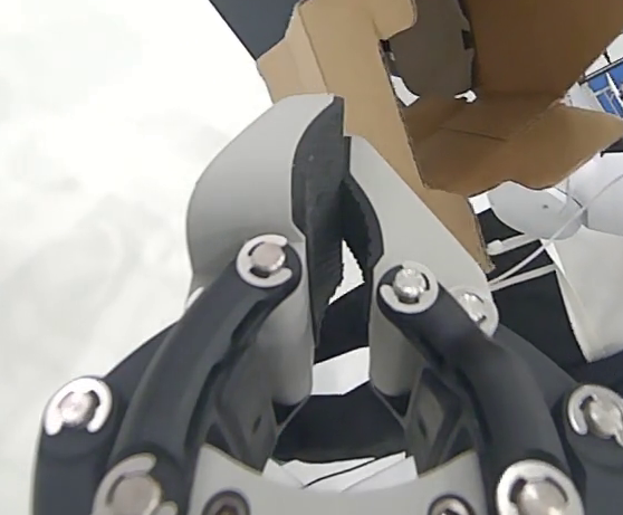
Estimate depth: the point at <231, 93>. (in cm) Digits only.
69.5
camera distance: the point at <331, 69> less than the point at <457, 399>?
Nope.
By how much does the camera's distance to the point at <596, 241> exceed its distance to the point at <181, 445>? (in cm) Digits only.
72.9
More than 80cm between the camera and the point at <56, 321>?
Nope.
